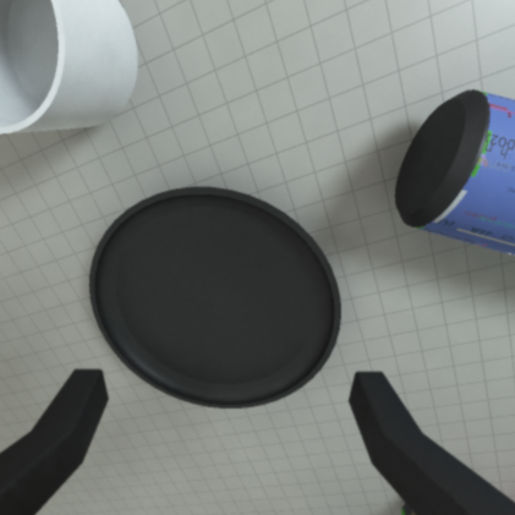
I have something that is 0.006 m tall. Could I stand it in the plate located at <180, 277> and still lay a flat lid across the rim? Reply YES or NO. YES
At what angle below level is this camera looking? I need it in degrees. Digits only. 66
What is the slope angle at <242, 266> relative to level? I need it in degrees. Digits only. 0
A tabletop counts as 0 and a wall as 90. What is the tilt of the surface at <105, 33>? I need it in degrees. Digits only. 90
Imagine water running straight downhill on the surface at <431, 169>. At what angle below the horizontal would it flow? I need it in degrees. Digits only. 90
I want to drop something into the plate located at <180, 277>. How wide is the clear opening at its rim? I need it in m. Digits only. 0.141
